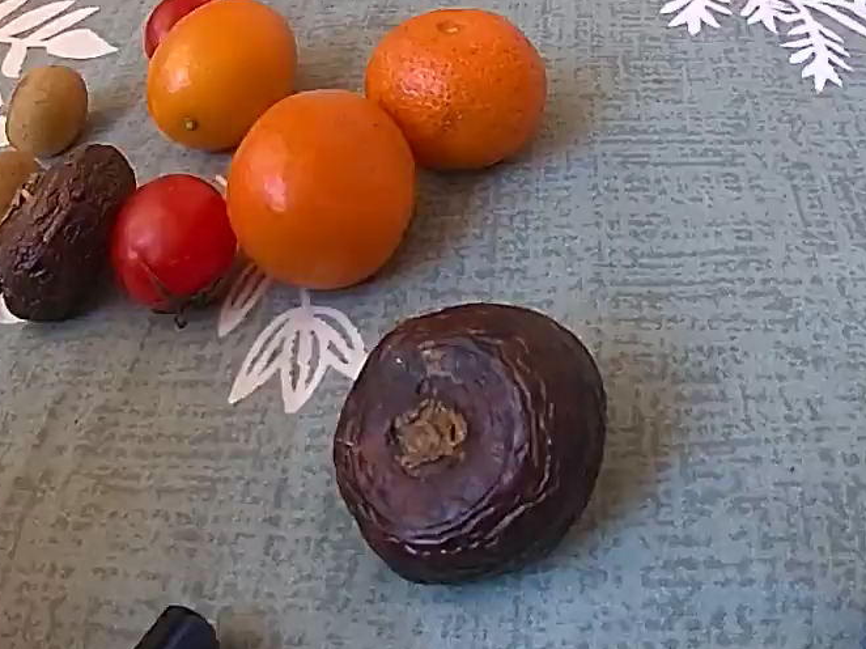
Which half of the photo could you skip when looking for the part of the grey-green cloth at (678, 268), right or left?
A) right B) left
B
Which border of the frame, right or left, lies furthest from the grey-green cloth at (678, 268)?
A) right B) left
B
